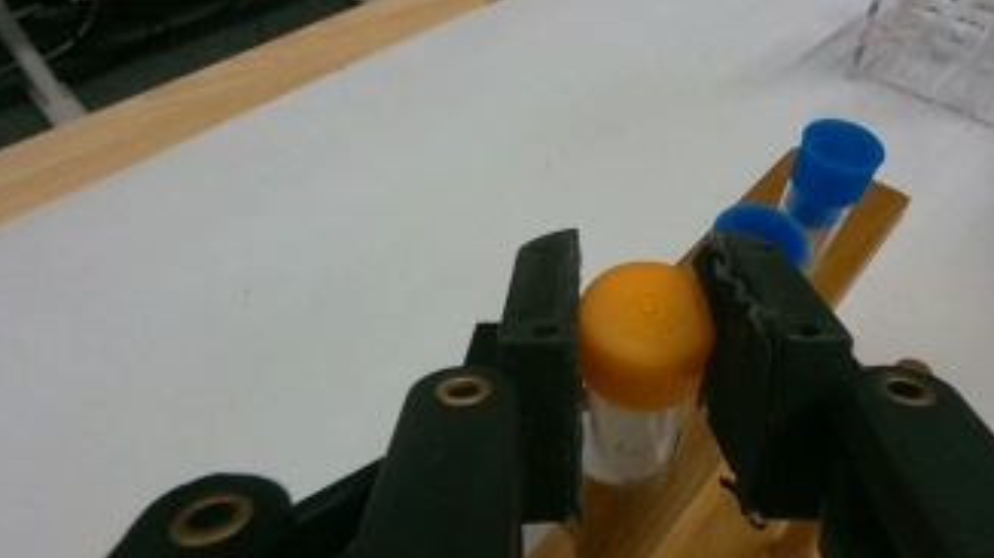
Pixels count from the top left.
Query: Looking at the picture, what's the actual width of the blue cap @ (840, 150)?
Result: 15 mm
Query: depth from camera for the orange cap @ (641, 309)
a. 86 mm
b. 42 mm
Result: a
Query: Checking: how far is the blue cap @ (840, 150) from my camera right now?
a. 131 mm
b. 62 mm
c. 278 mm
Result: a
